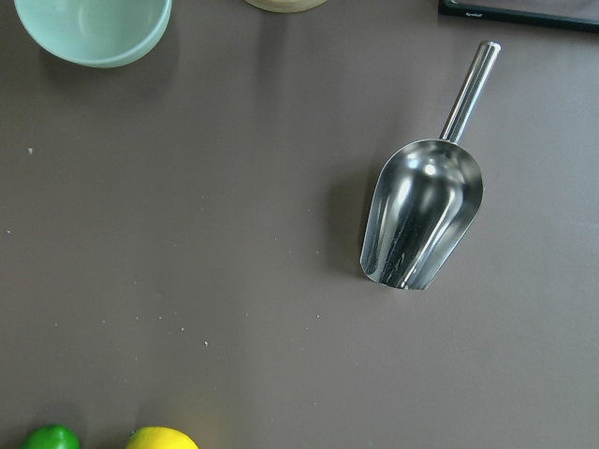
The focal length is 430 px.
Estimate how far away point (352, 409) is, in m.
0.44
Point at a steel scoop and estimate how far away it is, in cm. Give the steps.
Position in the image: (427, 198)
Endpoints: (397, 287), (472, 61)
Size in pixels = √((472 - 397)² + (287 - 61)²) = 238 px
Real size ≈ 22.1 cm
Distance from the camera = focal length × real size / size in pixels = 430 × 22.1 / 238 = 39.9 cm
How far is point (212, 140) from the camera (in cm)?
43.2
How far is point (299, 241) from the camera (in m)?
0.43
